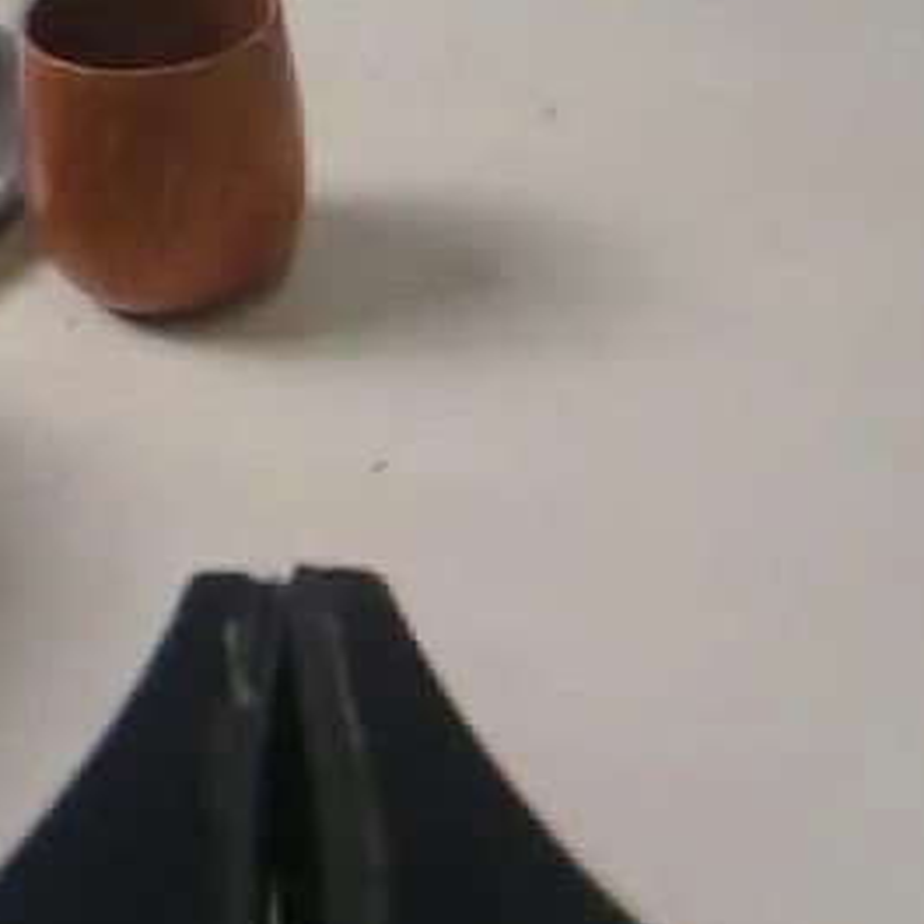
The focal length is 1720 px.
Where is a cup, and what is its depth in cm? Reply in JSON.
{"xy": [159, 78], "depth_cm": 40.0}
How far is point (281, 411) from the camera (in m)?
0.418
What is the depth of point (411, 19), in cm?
58.9
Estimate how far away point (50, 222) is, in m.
0.430
